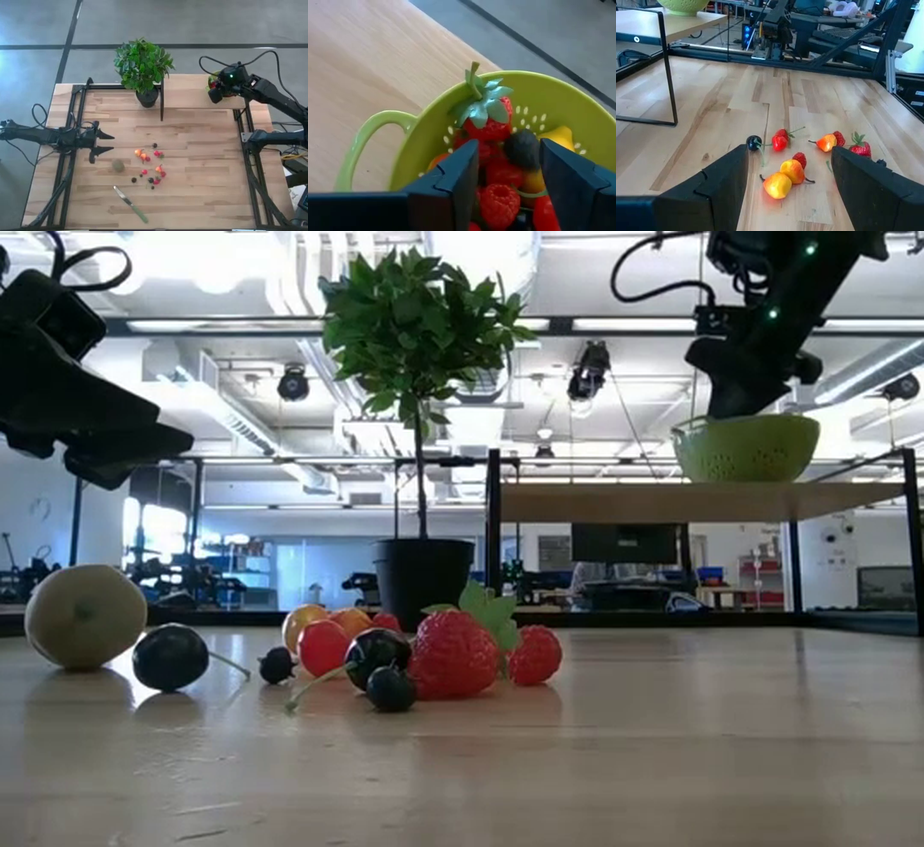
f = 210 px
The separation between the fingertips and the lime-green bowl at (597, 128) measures 7.7 centimetres.
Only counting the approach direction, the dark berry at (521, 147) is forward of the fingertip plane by 2.8 centimetres.
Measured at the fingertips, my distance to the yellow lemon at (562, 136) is 5.9 centimetres.
